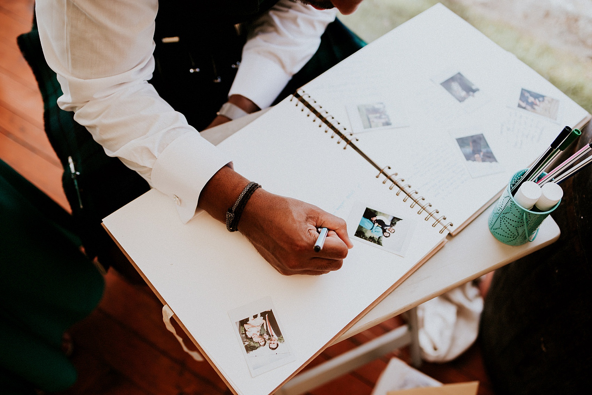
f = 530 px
[request] Measured side to side, is the photo of bride and groom seen at [383, 230] larger than 2 cm? Write 1 for yes and 0 for no.
[reply] 1
[request] Measured side to side, is the teal metal pen holder larger than 5 cm? Write 1 for yes and 0 for no.
[reply] 1
[request] Measured side to side, is the white shirt cuff seen at [186, 171] larger than 3 cm? Write 1 for yes and 0 for no.
[reply] 1
[request] The beaded bracelet length? No need to be exact.
[reply] 7 cm
[request] Next: overall length of the photo of bride and groom seen at [383, 230]. No need to be exact.
[reply] 8 cm
